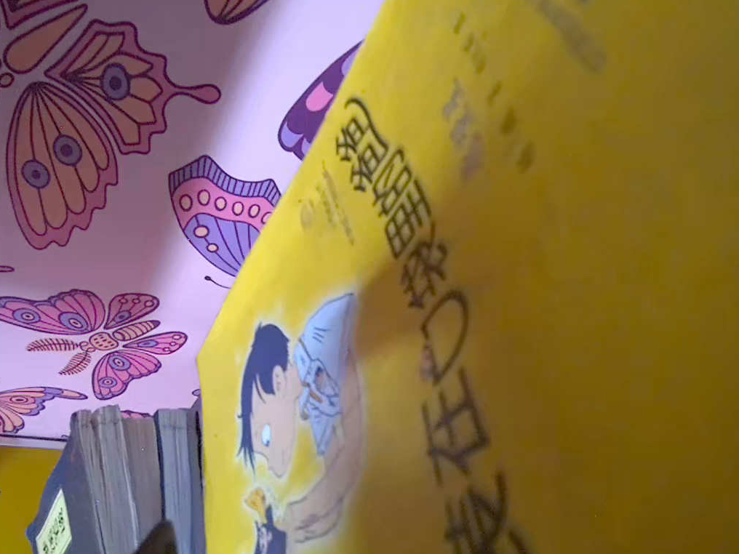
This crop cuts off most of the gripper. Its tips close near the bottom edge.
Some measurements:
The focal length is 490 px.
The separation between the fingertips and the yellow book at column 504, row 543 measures 38 millimetres.
